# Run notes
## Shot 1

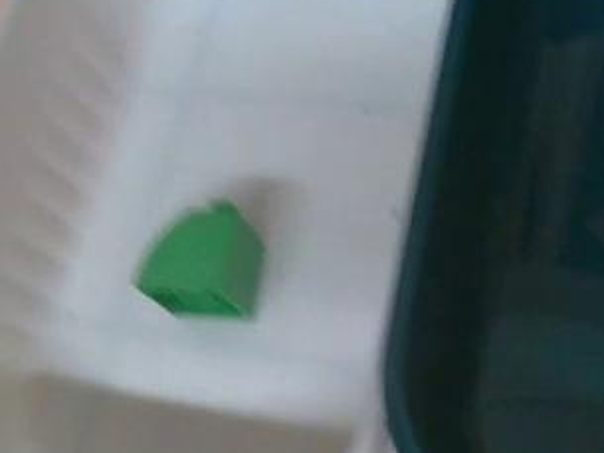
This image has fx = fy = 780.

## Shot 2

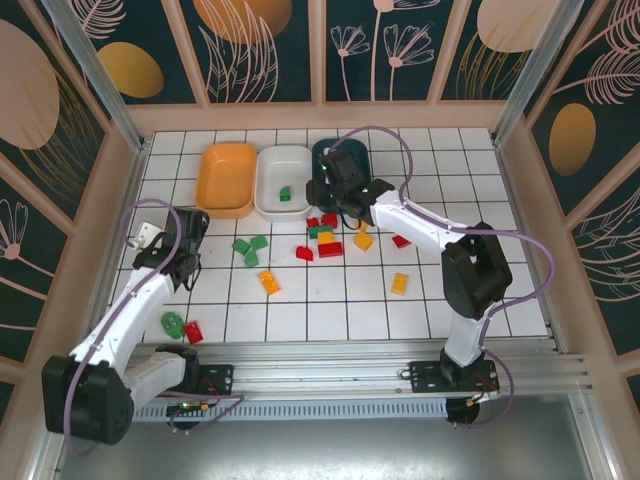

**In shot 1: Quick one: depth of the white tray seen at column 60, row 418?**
Maybe 0.280 m.

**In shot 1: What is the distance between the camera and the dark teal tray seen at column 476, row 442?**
0.229 m from the camera.

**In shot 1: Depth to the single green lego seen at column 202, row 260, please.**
About 0.254 m from the camera.

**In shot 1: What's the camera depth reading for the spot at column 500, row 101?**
Somewhere near 0.260 m.

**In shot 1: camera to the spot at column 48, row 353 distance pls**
Roughly 0.291 m from the viewpoint.

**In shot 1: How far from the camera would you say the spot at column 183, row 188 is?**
Roughly 0.308 m.

